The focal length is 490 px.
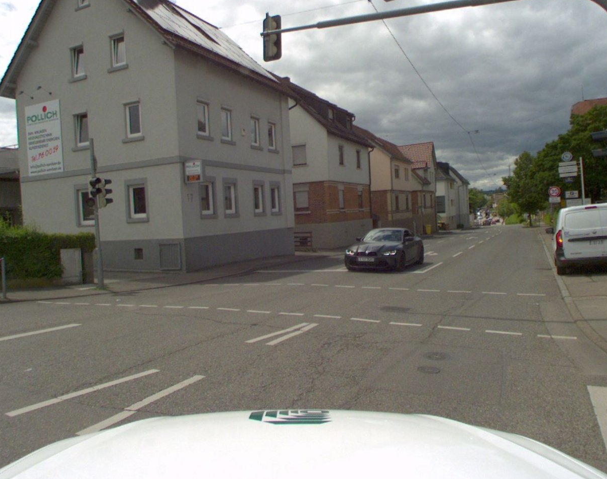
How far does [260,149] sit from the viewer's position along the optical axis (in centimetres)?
2312

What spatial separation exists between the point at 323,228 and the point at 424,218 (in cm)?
2982

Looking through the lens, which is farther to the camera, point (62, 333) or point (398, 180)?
point (398, 180)

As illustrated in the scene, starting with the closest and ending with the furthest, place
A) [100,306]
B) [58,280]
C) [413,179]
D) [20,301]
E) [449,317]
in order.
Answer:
[449,317]
[100,306]
[20,301]
[58,280]
[413,179]

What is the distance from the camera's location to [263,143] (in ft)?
76.8

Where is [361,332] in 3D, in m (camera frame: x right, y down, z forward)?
(0.80, 1.28, 7.00)

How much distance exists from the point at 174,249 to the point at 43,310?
7.84 metres

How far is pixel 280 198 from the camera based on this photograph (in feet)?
81.7

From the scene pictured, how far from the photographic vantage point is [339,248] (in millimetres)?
31348

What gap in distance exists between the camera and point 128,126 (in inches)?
736

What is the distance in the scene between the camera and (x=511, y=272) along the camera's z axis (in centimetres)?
1480

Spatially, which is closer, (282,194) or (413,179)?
(282,194)

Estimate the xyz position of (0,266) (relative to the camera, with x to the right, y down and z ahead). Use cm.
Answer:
(-848, 73, 1334)

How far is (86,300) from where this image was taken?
1179 centimetres

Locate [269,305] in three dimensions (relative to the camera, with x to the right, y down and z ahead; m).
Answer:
(-0.67, 1.25, 9.41)

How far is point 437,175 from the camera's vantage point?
77.5 meters

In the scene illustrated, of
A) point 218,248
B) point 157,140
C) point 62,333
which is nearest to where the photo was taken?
point 62,333

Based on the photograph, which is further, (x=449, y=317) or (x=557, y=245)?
(x=557, y=245)

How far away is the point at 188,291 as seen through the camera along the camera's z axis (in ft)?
41.3

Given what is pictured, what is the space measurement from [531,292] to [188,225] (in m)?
11.9

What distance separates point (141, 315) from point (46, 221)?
14.1 metres

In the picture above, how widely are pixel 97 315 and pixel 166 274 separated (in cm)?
862

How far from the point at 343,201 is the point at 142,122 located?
17.8 meters
